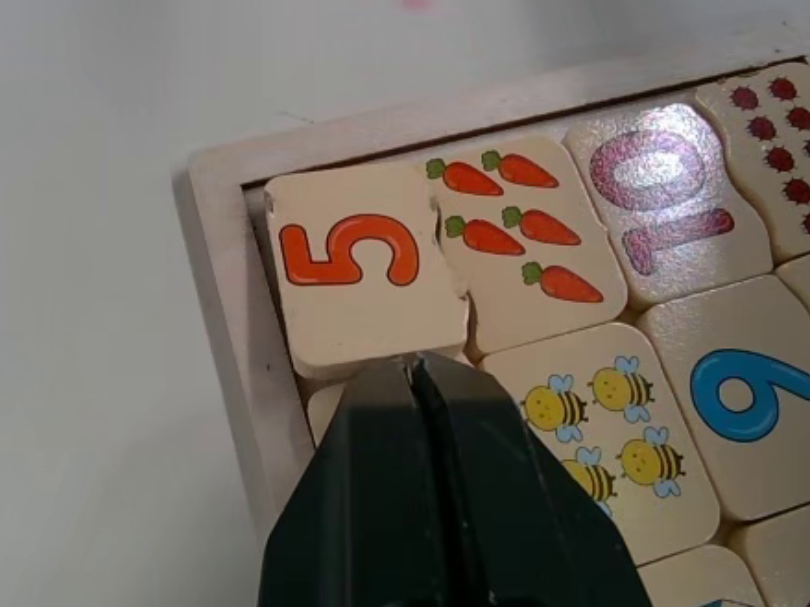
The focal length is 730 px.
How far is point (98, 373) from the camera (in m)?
0.115
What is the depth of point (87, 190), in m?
0.126
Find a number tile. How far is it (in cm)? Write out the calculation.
Pixel: (783, 443)
Opposite edges: (712, 290), (809, 499)
Apparent size = √((809 − 712)² + (499 − 290)²) = 230 px
Actual size ≈ 3.5 cm
Depth = focal length × actual size ÷ apparent size = 730 × 3.5 ÷ 230 = 11.1 cm
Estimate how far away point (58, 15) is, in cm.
13.8
